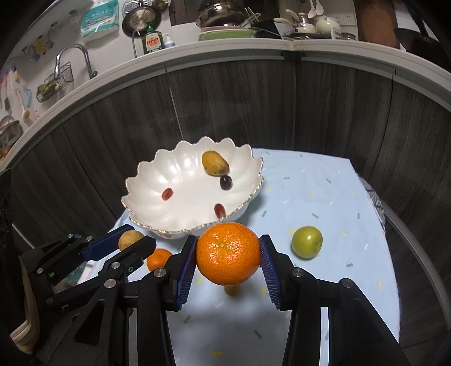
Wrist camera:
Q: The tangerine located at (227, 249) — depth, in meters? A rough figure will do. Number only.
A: 0.10
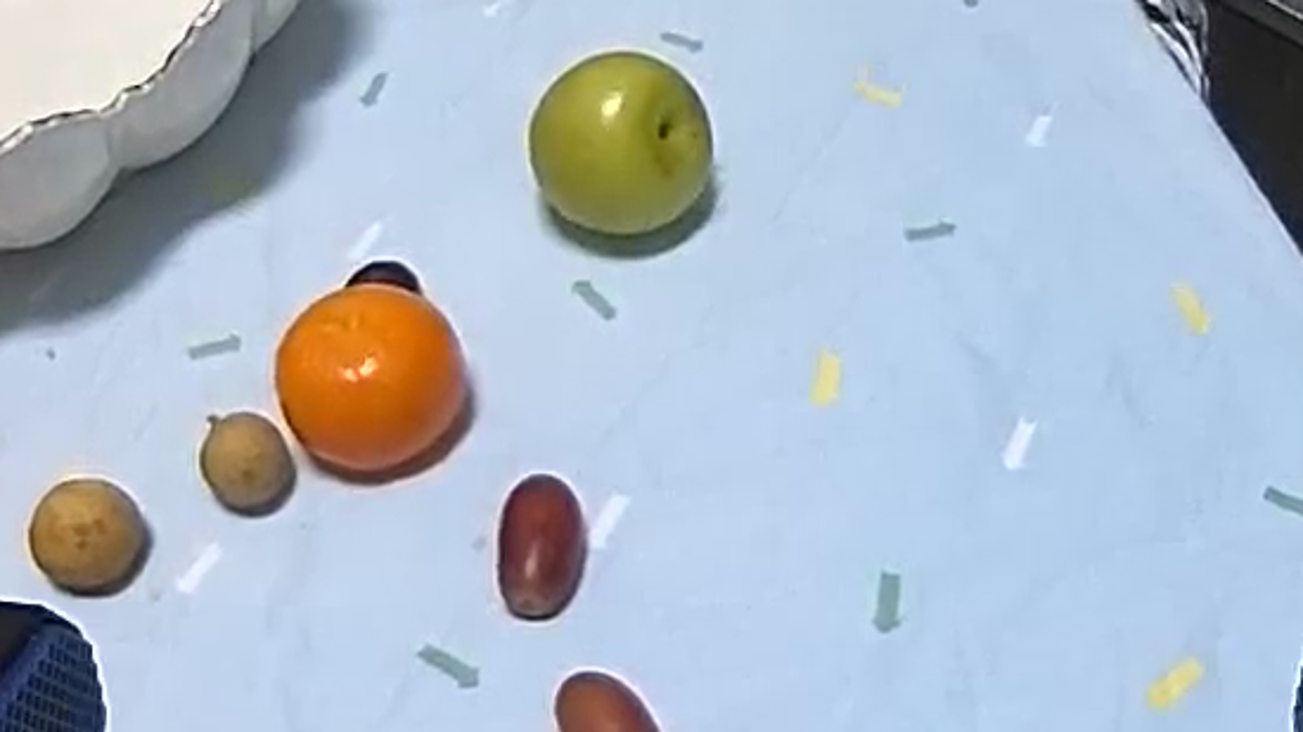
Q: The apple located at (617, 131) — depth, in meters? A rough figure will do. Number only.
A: 0.37
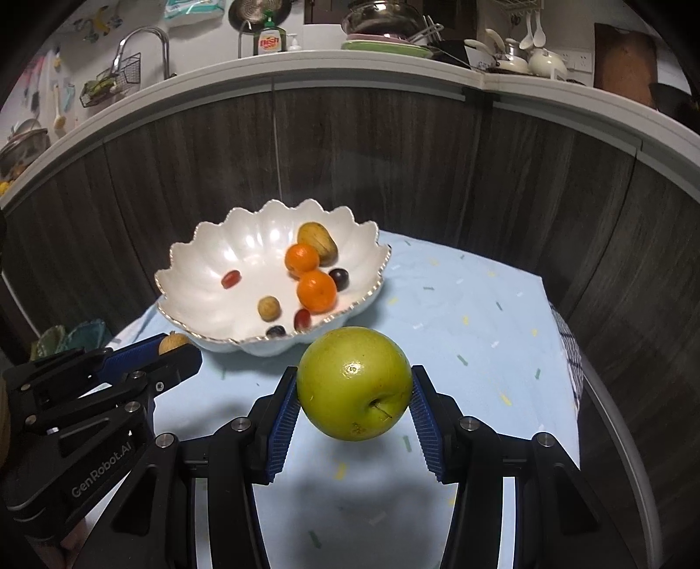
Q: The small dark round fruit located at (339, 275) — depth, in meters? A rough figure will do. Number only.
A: 0.33
